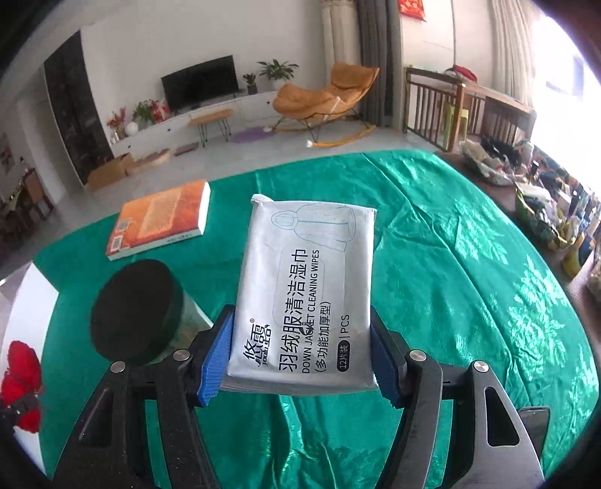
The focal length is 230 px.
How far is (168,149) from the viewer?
7.142 feet

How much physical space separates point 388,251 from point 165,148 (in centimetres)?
280.7

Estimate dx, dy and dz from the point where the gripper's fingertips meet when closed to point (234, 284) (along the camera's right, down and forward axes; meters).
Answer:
(-0.075, 0.005, 0.133)

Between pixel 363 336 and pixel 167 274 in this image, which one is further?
pixel 167 274

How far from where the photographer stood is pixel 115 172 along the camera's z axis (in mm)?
1967

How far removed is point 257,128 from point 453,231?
2481 millimetres

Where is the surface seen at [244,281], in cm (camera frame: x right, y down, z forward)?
(-2.5, 1.5, 10.8)

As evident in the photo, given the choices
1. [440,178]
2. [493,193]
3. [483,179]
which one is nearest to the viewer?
[440,178]

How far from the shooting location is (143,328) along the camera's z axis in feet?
0.35

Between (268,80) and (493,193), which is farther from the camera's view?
(268,80)

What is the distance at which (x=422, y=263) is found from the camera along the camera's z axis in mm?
252

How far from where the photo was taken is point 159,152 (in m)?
2.17

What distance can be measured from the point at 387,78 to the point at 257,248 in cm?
239.6

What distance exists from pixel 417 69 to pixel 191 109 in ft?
7.79

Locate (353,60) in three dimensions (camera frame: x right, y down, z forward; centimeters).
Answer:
(57.5, -193.9, 174.3)

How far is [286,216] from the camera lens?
0.12 m

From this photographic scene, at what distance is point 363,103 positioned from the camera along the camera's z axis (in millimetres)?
2011

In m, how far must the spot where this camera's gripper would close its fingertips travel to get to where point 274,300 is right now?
0.03

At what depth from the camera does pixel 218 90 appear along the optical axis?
202.8 centimetres

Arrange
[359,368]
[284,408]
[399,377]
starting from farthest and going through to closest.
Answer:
[284,408] → [359,368] → [399,377]

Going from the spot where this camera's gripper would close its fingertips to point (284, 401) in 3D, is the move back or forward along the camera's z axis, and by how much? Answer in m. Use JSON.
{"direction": "forward", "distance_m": 0.036}

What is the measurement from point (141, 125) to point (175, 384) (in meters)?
3.12

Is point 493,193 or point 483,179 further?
point 483,179

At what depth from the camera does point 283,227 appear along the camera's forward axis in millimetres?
118

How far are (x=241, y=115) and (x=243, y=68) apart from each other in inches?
22.72

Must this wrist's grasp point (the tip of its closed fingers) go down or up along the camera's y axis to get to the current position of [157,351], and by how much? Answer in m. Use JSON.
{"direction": "down", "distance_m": 0.021}

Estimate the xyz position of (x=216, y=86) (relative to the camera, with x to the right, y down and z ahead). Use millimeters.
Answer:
(-896, -1802, 1994)
